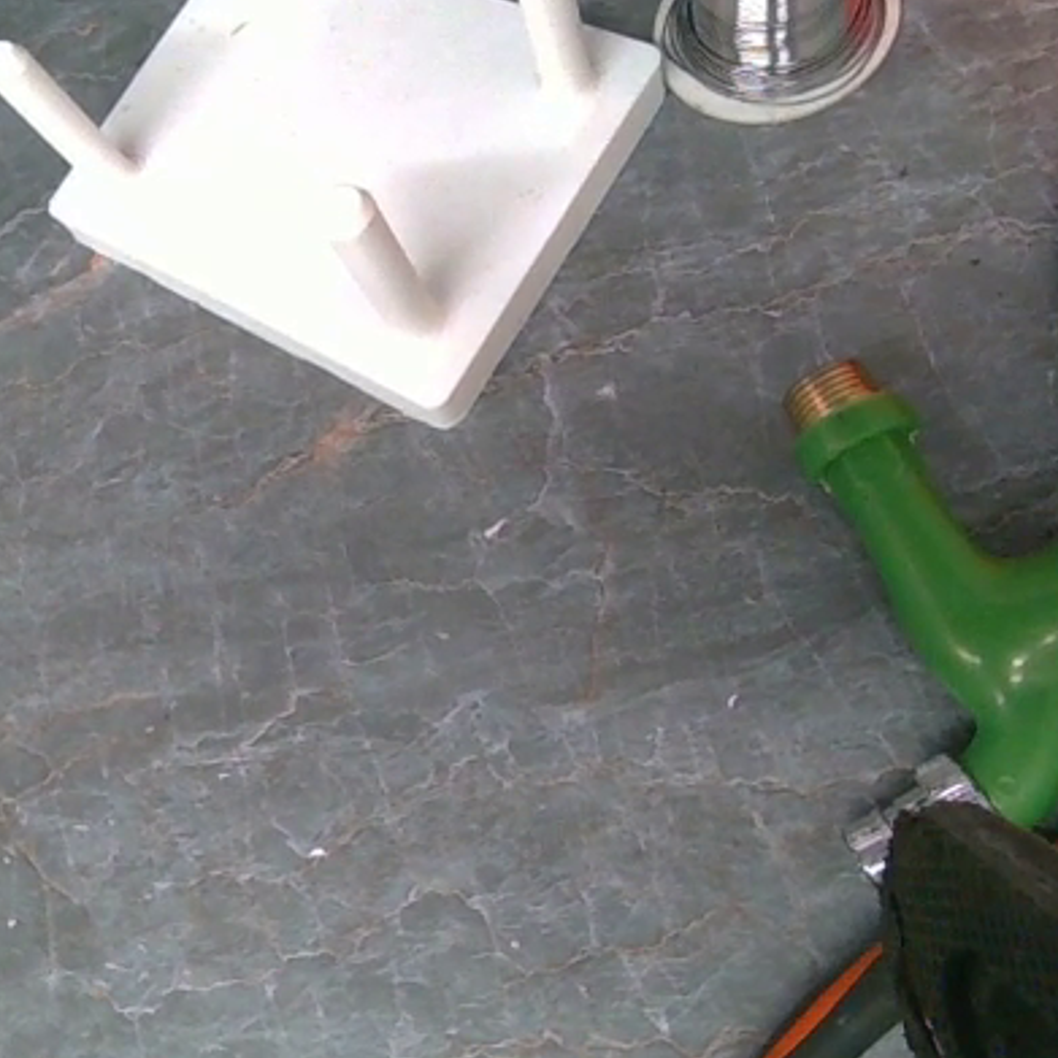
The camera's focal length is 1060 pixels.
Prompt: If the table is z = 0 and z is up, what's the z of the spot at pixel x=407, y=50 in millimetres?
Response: 15

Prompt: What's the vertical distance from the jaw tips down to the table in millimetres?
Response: 168

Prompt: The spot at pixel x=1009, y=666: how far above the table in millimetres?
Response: 23

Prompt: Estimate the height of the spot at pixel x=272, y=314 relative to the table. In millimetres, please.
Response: 15

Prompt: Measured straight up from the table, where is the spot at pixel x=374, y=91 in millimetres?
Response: 15

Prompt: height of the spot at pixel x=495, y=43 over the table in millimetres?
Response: 16

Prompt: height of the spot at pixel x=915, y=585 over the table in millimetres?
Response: 21

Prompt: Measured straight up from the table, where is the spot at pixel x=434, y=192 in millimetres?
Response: 16

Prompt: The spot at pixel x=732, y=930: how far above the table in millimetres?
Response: 0

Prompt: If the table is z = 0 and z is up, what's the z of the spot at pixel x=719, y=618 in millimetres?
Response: 0

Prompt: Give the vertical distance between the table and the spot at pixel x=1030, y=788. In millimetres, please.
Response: 19

